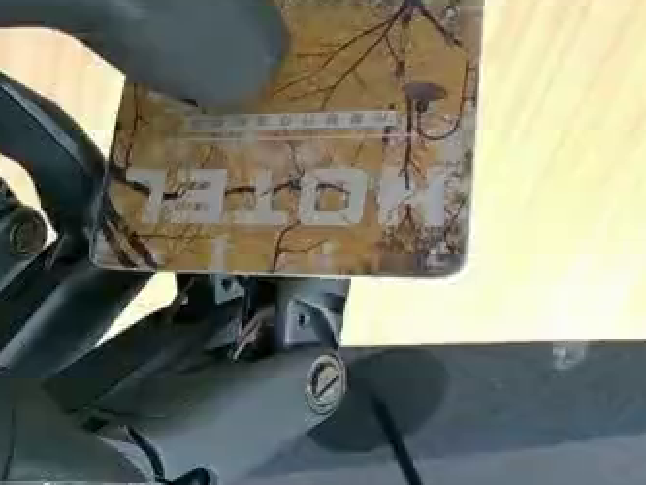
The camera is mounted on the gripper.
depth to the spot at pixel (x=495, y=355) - 171 centimetres
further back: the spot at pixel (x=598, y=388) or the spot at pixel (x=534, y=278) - the spot at pixel (x=598, y=388)
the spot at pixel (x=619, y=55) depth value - 29 centimetres
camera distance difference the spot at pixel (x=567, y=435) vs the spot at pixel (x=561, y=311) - 165 centimetres
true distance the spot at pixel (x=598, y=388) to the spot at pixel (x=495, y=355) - 36 centimetres
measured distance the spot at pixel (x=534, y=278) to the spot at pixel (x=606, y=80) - 9 centimetres
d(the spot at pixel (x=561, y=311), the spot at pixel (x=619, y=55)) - 12 centimetres
